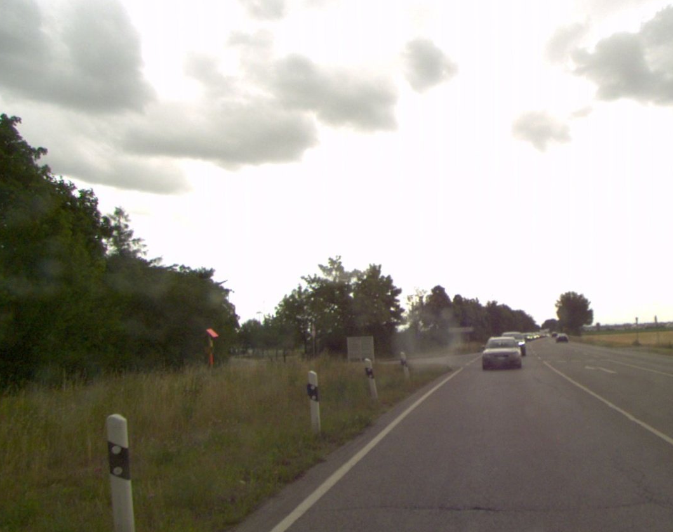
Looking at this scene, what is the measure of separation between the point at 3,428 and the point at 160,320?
1406cm

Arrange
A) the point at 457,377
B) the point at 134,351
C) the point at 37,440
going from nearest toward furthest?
the point at 37,440, the point at 457,377, the point at 134,351

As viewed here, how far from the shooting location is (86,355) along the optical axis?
21.1 metres

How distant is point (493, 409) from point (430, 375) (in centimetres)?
1082

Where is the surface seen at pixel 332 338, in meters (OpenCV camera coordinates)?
(0.31, 7.12, 58.00)

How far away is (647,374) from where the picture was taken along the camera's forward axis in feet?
61.1

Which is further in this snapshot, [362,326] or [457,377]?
[362,326]

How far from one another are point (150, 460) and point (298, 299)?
52.6 m

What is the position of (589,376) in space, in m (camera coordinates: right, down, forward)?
(9.08, 3.82, 18.85)

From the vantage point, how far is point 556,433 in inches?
337

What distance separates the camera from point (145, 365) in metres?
23.1

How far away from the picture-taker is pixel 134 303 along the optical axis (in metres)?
24.4

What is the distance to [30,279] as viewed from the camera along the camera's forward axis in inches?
743

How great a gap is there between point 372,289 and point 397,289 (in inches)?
382

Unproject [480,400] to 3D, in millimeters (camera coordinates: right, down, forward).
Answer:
(3604, 3255, 13521)

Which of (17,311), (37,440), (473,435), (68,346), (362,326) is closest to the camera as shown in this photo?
(473,435)

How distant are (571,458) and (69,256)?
16526mm

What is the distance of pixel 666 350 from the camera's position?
34317 mm

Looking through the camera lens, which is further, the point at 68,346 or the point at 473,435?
the point at 68,346

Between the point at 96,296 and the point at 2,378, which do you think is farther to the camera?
the point at 96,296

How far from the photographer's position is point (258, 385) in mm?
18114

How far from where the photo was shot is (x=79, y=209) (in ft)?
98.6

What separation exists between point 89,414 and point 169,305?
43.2 feet
